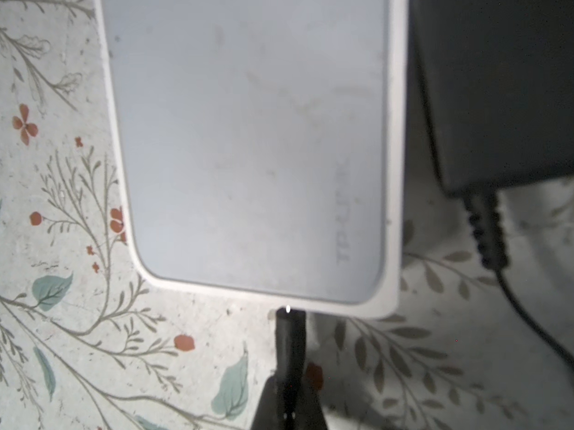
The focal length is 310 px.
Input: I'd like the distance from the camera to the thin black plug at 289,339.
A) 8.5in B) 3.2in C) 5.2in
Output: B)
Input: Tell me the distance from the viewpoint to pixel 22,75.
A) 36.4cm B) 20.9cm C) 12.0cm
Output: C)
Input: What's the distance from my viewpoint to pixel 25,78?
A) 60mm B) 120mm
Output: B)
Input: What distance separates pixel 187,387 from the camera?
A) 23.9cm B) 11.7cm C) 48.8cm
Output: B)
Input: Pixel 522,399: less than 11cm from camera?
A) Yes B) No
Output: A)
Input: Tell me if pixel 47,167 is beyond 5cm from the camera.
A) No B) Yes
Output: B)
